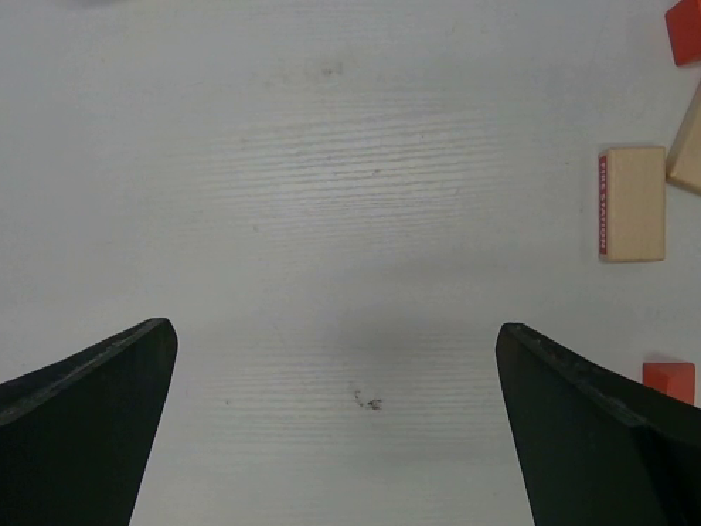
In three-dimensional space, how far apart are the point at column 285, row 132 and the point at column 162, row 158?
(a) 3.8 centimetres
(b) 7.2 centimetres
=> b
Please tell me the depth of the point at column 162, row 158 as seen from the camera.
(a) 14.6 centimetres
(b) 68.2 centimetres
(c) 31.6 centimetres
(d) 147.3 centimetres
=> c
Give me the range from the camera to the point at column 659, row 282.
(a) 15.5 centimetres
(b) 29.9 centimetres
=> b
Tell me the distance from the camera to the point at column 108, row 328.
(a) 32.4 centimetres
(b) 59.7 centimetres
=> a
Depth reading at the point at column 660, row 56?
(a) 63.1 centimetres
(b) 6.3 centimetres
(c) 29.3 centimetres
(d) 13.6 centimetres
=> c
